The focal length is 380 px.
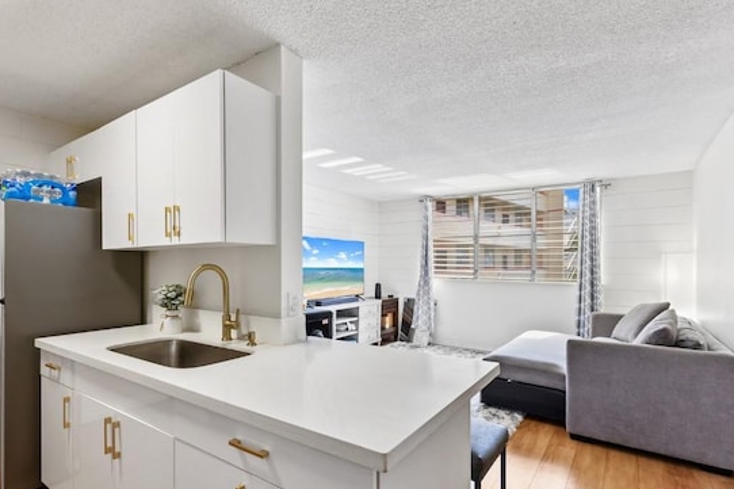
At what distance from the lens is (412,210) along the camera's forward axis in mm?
6114

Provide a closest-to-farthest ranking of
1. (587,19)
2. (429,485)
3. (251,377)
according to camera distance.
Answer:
(429,485) < (251,377) < (587,19)

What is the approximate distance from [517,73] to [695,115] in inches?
61.5

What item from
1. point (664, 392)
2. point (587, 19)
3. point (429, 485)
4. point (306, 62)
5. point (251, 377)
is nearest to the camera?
point (429, 485)

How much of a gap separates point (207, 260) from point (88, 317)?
0.78 meters

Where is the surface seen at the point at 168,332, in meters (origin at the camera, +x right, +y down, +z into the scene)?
(-1.10, 0.49, 2.09)

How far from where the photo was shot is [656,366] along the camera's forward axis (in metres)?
2.49

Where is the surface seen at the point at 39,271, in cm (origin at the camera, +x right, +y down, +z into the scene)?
(-174, 15, 199)

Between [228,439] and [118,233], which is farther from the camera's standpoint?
[118,233]

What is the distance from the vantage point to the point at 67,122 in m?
2.76

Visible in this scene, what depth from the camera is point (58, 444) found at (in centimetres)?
180

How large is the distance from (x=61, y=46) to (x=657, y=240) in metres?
5.48

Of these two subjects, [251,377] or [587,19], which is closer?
[251,377]

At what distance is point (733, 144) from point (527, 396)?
88.7 inches

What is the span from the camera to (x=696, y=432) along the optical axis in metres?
2.36

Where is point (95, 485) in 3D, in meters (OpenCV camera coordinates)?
(-1.16, 1.03, 1.58)

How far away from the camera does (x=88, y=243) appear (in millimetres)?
2203

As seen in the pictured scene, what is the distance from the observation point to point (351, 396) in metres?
1.14

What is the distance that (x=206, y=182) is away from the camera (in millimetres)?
1648

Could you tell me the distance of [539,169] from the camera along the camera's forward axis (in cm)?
425

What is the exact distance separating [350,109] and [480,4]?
1.18 m

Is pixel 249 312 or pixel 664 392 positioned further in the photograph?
pixel 664 392

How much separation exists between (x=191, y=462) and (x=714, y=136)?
13.6 feet
